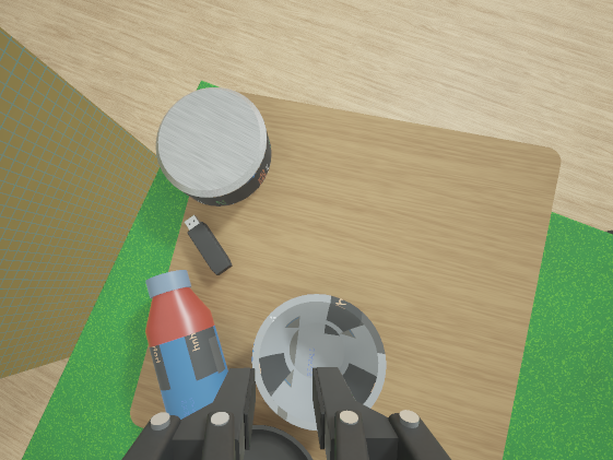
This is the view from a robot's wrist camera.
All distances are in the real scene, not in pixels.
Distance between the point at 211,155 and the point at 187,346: 13.5 cm
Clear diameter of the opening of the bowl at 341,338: 7.7 cm
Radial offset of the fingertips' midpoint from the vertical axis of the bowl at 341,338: 2.1 cm
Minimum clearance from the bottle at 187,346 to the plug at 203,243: 1.6 cm
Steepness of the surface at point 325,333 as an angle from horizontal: 0°
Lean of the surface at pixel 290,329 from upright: 35°
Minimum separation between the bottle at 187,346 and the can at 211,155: 5.4 cm
